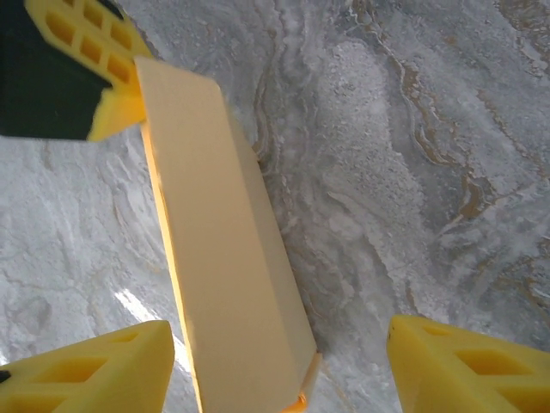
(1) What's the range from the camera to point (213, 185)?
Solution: Close to 13.9 centimeters.
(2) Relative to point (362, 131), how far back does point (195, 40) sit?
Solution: Approximately 5.2 centimeters.
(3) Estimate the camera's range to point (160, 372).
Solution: It's roughly 8.5 centimeters from the lens.
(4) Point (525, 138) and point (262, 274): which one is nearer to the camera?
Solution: Point (262, 274), by the look of it.
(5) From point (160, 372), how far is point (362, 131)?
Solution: Straight line: 21.3 centimeters.
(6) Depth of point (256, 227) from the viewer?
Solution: I'd estimate 14.8 centimeters.
